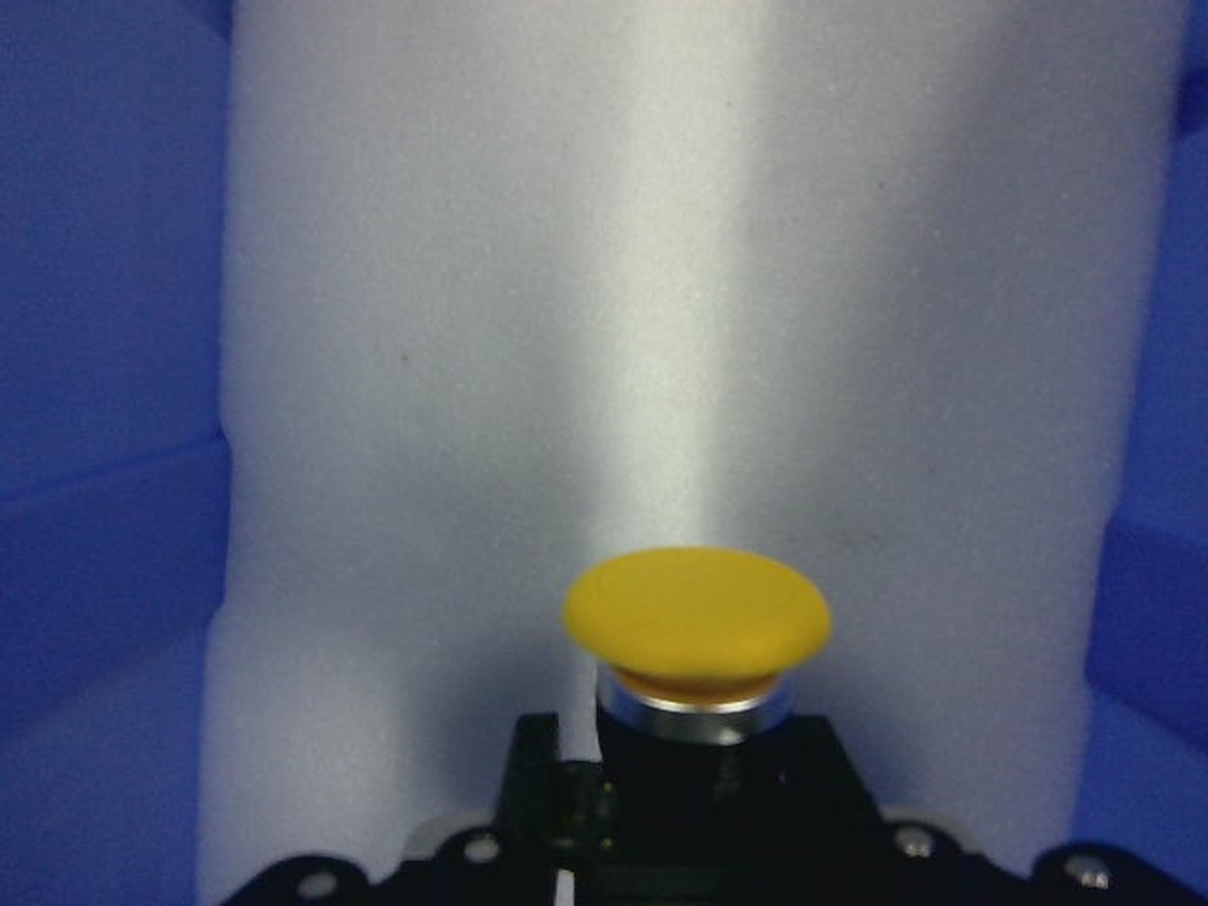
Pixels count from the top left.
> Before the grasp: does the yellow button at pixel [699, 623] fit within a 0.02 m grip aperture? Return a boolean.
false
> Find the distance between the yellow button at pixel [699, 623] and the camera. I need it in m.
Its depth is about 0.140 m.
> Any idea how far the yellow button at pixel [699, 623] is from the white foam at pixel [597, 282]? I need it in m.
They're about 0.067 m apart.
